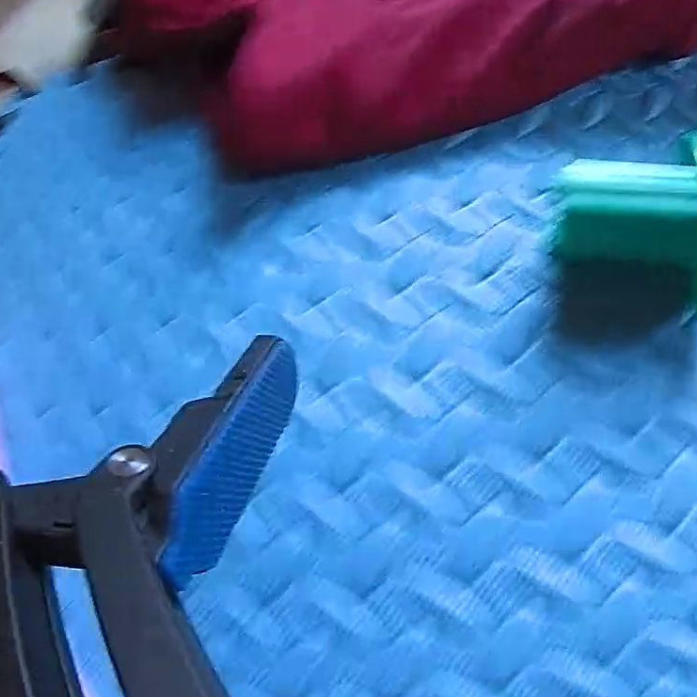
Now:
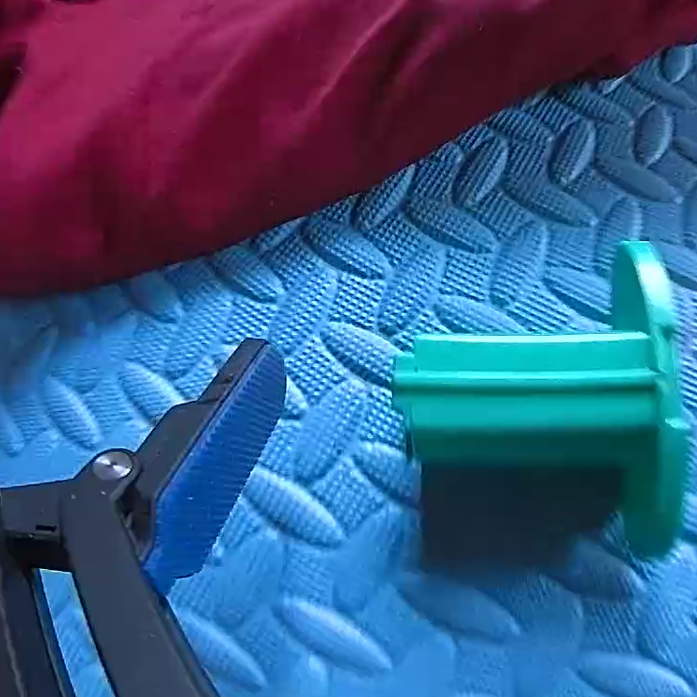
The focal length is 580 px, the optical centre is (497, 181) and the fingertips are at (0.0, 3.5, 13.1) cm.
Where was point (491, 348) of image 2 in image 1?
[611, 169]
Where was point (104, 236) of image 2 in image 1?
[332, 131]
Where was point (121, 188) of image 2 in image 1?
[352, 97]
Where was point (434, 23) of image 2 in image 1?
[564, 10]
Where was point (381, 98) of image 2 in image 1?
[530, 55]
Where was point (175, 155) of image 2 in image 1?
[394, 79]
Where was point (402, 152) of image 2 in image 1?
[542, 90]
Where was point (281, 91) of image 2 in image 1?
[465, 46]
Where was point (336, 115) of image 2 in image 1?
[501, 63]
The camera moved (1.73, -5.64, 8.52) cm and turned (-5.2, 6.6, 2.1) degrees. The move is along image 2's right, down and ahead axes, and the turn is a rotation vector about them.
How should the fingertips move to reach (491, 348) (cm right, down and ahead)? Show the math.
Match in image 1: (611, 169)
Lens distortion: small
Corrected for the turn = (611, 169) rotated by (5.2, -6.6, -2.1) degrees = (542, 114)
Disparity in y = 114 - 348 = -234 px
Pixels from centre = 114 - 181 = -67 px
Depth = (focal length · move down - pixels from centre · move ahead) / disparity = (580 · (-5.64) - (-67) · 8.52) / (-234) = (-3271.2 - (-570.84)) / (-234) = -2700.36 / (-234) = 11.5 cm
Right of the camera = (x - centre x) · depth / focal length = (491 - 497) · 11.5 / 580 = -0.1 cm
Down from the camera = (y - centre y) · depth / focal length = (348 - 181) · 11.5 / 580 = 3.3 cm
Offset = (right, down, depth) - fingertips = (-0.1, 3.3, 11.5) - (0.0, 3.5, 13.1) = (-0.1, -0.2, -1.6) cm
Between the fingers? yes
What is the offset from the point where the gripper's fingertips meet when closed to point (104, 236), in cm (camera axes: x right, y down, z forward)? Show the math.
Match in image 1: (332, 131)
Lens distortion: too large to triangulate
Depth by eye ≈ 13.8 cm
Right of the camera ≈ -11.3 cm
Down from the camera ≈ 1.6 cm
Offset = (right, down, depth) - fingertips = (-11.3, 1.6, 13.8) - (0.0, 3.5, 13.1) = (-11.3, -1.9, 0.7) cm
Between the fingers? no
